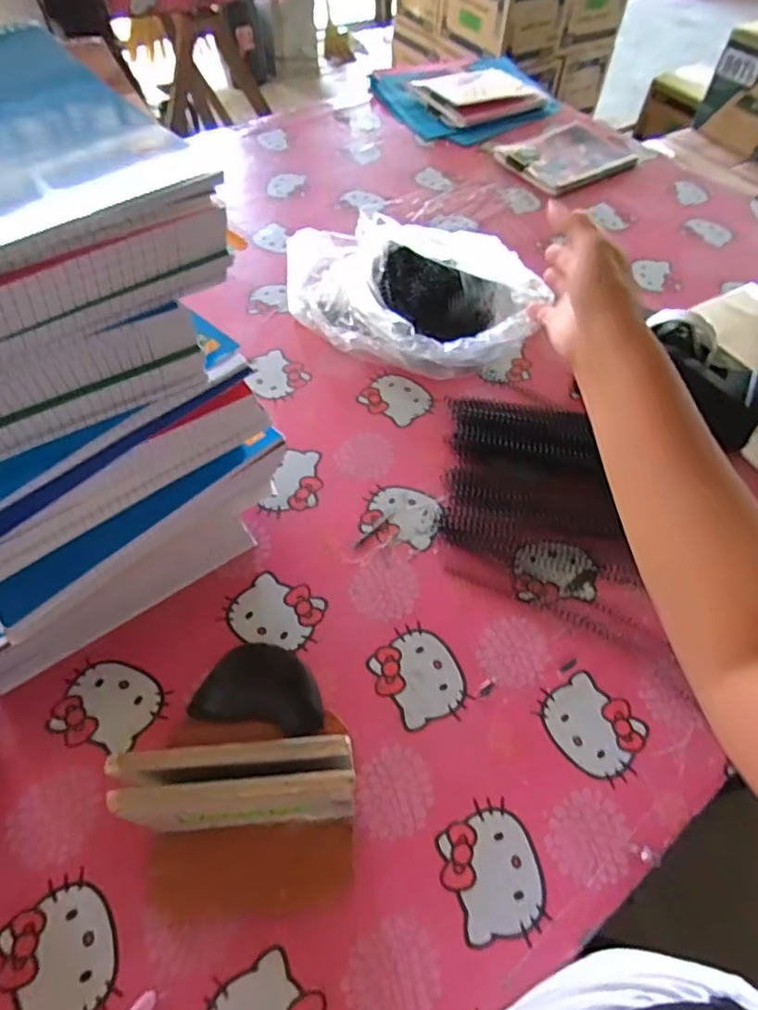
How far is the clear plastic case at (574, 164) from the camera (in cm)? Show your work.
Opposite edges: (493, 148), (637, 156)
Physical size ≈ 25.9 cm
Size in pixels = √((637 - 493)² + (156 - 148)²) = 144 px
Focal length ≈ 570 px
Depth = focal length · physical size / size in pixels = 570 · 25.9 / 144 = 102.5 cm
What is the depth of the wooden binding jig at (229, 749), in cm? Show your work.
Opposite edges: (103, 767), (355, 767)
Physical size ≈ 17.8 cm
Size in pixels = 355 - 103 = 252 px
Depth = focal length · physical size / size in pixels = 570 · 17.8 / 252 = 40.3 cm
